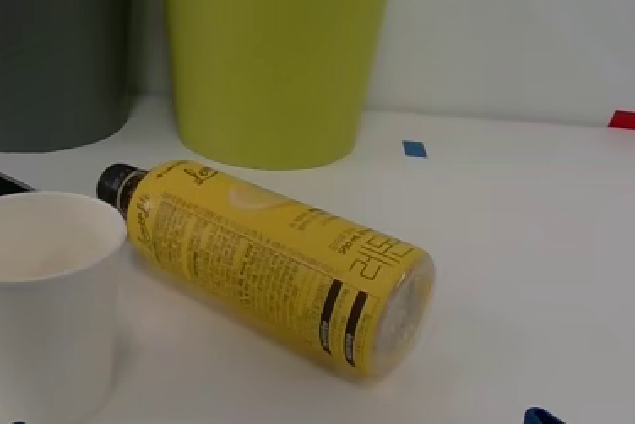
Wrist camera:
From the camera's viewpoint, the closer of the yellow bottle near (x=347, y=296) and the white paper cup near (x=36, y=299) is the white paper cup.
